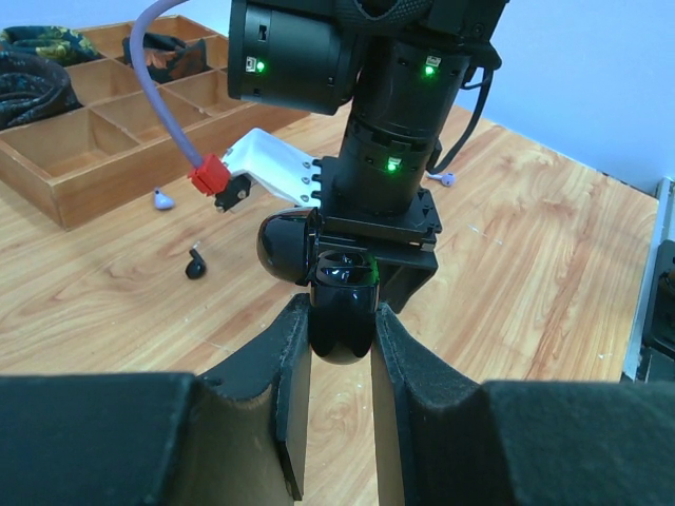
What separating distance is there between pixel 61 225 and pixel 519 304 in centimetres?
40.8

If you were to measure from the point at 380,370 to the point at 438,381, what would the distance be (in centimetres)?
2.2

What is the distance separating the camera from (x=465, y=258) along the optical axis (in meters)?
0.416

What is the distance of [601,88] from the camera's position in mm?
642

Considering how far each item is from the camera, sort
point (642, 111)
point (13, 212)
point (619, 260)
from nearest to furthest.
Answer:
1. point (13, 212)
2. point (619, 260)
3. point (642, 111)

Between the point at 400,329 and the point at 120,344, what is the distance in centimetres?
24.4

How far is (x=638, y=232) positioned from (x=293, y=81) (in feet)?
1.675

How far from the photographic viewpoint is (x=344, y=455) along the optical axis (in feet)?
0.848

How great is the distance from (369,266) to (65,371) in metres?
0.240

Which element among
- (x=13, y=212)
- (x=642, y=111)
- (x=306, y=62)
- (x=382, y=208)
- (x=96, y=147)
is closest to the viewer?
(x=306, y=62)

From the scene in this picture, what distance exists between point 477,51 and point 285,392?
0.192 meters

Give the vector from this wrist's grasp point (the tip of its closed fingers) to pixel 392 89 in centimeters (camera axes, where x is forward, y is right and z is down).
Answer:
(5.9, 2.6, -10.4)

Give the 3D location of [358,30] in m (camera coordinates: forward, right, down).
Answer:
(0.189, 0.006, -0.105)

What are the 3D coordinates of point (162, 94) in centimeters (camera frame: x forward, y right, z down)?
(44.9, -19.9, -17.9)

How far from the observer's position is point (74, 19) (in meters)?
0.527

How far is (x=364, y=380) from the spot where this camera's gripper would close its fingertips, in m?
0.166

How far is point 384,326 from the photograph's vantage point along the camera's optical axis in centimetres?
11.4

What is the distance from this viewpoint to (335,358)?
0.123 m

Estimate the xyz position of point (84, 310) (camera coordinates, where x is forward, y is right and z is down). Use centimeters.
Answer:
(29.5, -18.7, 3.9)

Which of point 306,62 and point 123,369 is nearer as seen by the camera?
point 306,62

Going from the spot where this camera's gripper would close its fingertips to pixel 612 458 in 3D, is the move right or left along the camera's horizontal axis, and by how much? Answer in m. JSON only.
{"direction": "right", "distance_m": 0.021}

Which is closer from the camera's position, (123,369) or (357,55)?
(357,55)

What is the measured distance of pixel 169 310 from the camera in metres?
0.308

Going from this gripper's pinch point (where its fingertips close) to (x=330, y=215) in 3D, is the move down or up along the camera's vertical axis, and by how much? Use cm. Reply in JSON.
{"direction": "up", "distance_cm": 4.3}

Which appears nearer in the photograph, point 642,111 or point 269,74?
point 269,74

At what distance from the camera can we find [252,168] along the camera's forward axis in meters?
0.254

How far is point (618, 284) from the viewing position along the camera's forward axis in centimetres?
43.4
